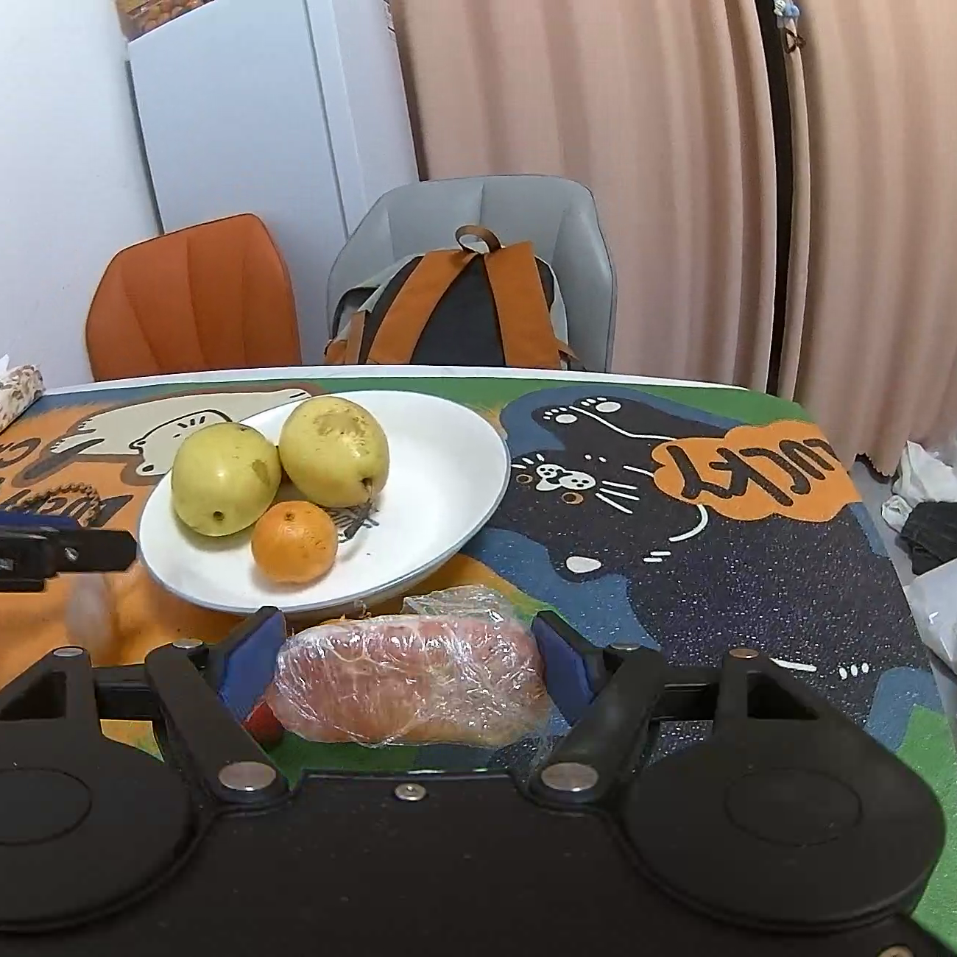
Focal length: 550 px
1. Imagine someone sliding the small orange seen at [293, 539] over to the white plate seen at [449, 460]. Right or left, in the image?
right
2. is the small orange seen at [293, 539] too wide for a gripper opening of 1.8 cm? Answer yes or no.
yes
